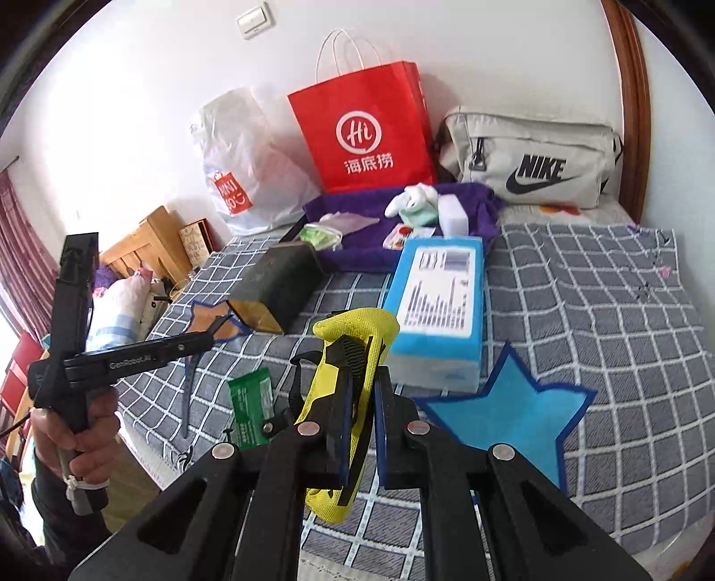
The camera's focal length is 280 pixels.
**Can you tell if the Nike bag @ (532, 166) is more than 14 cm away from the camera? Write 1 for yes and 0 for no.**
1

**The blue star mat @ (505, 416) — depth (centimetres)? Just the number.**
19

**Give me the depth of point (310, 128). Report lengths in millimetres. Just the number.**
446

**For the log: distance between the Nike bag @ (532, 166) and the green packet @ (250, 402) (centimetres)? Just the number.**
53

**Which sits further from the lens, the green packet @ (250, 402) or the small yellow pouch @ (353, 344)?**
green packet

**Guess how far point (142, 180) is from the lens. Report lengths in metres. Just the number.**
0.76

